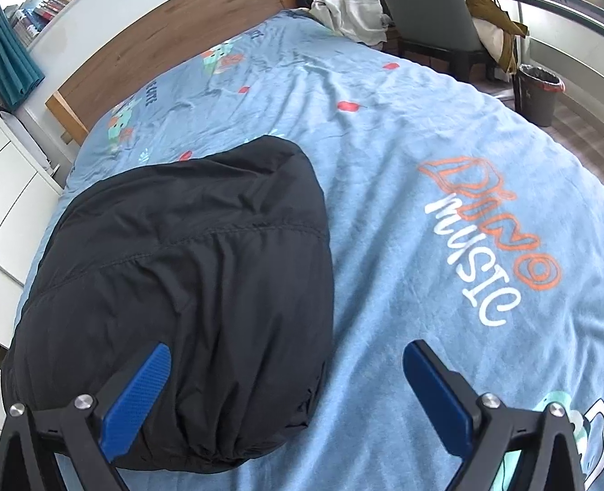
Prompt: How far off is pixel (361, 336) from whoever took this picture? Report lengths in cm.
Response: Roughly 22.1 cm from the viewpoint.

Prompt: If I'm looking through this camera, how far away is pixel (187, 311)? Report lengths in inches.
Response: It's 6.6 in away.

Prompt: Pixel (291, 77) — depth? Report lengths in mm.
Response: It's 649 mm away.

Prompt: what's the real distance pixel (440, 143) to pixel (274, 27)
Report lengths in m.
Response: It comes to 1.109 m.

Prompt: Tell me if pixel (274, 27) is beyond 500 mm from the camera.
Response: Yes.

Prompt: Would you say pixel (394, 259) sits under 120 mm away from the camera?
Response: No.

